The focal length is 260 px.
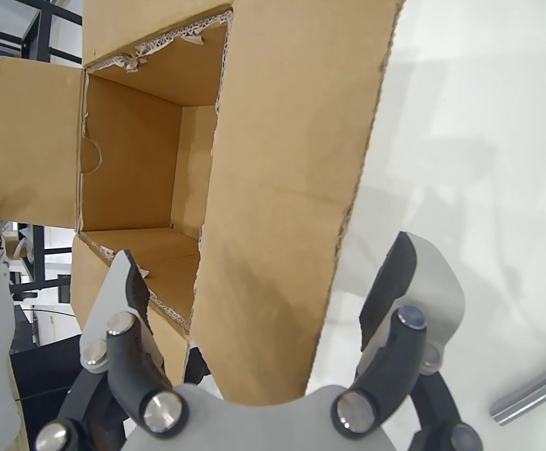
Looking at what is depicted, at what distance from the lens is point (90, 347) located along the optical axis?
0.079 metres

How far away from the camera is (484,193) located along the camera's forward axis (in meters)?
0.203

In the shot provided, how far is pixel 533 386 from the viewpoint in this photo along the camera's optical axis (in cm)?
18.9

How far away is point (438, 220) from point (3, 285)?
26.24 inches

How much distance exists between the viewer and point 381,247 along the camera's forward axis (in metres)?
0.260

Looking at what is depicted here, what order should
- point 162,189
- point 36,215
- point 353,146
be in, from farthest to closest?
point 162,189, point 36,215, point 353,146

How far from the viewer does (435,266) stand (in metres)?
0.081

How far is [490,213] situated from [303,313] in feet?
0.640

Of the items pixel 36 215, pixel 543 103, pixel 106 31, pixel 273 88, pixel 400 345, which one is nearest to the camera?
pixel 400 345

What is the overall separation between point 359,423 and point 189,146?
0.452 m

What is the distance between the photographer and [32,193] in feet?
1.147

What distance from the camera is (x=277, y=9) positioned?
0.114 m

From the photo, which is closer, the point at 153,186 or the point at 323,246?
the point at 323,246

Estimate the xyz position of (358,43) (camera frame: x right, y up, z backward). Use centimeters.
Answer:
(3.0, 6.4, -8.5)

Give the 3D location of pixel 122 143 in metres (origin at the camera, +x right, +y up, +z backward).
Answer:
(-0.229, 0.126, -0.387)

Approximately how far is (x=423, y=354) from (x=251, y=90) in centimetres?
13.3

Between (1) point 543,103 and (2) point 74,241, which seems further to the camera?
(2) point 74,241

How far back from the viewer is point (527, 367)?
0.192m

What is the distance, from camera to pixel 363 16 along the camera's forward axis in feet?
0.272

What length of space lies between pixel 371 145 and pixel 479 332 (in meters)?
0.193

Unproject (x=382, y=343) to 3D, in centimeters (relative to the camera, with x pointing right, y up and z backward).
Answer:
(3.1, -3.3, -7.2)

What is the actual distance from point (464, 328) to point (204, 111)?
434 mm

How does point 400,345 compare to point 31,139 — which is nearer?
point 400,345
